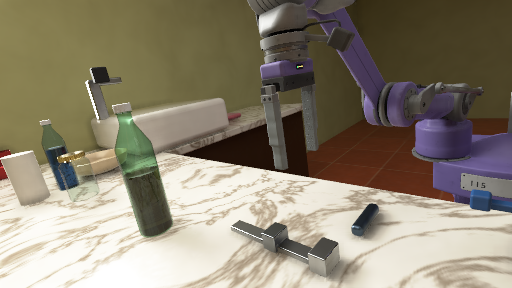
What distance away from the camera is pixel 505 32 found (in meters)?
3.651

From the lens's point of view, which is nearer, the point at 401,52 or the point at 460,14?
the point at 460,14

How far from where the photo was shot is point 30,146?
1.526m

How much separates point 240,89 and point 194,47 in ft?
2.179

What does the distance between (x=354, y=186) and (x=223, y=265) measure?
38.7cm

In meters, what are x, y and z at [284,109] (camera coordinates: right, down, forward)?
(0.252, -0.305, 2.218)

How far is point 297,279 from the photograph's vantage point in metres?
0.388

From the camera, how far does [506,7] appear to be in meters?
3.575

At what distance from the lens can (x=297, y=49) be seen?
335 millimetres

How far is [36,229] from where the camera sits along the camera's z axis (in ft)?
2.303

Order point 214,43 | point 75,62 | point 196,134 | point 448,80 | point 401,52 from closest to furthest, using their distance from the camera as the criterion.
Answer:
point 196,134, point 75,62, point 214,43, point 448,80, point 401,52

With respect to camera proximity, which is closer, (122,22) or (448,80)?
(122,22)

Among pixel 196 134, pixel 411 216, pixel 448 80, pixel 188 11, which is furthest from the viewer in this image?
pixel 448 80

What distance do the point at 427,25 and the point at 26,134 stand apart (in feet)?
17.742

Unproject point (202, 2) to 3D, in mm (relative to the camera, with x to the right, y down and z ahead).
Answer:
(-499, -1321, 2343)

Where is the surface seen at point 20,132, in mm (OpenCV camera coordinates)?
(-1398, -68, 1490)

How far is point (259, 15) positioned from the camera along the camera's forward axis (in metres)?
0.363

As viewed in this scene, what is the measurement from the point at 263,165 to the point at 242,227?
152.1 centimetres

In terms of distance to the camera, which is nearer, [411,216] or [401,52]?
[411,216]

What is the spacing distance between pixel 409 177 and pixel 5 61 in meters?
3.296

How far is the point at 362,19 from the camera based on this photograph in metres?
4.844

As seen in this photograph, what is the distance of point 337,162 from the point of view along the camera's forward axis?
325.8cm

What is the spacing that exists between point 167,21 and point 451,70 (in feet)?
14.795
